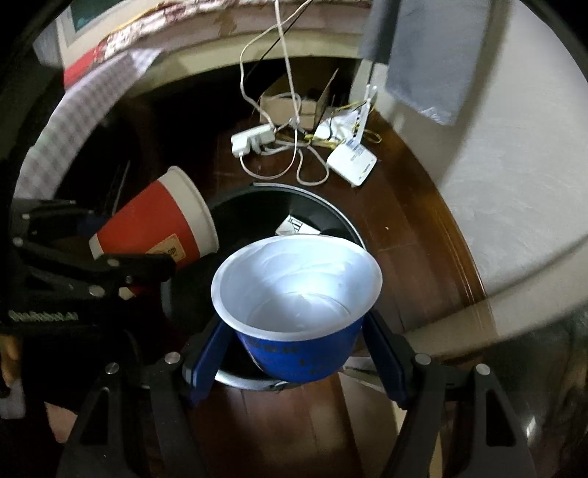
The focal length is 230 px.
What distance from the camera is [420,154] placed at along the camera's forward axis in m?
0.534

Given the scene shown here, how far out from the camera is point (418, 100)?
255 millimetres

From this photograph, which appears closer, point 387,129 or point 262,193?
point 262,193

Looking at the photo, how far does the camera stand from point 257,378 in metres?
0.190

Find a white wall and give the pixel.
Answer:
[496, 184]

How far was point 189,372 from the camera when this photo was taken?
6.7 cm

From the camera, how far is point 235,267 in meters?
0.121

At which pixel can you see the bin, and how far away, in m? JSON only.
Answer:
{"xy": [323, 206], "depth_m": 0.276}

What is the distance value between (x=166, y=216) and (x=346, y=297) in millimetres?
120

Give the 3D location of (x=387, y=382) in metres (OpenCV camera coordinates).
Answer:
(0.036, 0.052, 0.074)

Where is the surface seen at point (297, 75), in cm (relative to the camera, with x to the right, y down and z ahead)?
(0.2, -67.8, 66.6)

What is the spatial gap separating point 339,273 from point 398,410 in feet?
0.416

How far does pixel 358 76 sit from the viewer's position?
605 millimetres

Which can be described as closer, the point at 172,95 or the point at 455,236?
the point at 455,236

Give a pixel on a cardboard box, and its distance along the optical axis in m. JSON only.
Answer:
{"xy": [287, 102], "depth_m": 0.613}

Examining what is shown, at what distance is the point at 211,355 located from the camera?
83 mm

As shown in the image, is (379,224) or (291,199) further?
(379,224)

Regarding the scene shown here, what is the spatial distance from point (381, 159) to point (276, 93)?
18.14 inches

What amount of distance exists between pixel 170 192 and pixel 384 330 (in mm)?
141

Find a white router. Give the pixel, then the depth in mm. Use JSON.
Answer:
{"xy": [351, 162], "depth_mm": 585}

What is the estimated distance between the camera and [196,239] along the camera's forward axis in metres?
0.136

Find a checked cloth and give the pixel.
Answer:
[74, 121]

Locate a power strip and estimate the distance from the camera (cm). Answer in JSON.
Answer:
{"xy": [254, 142], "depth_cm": 61.4}
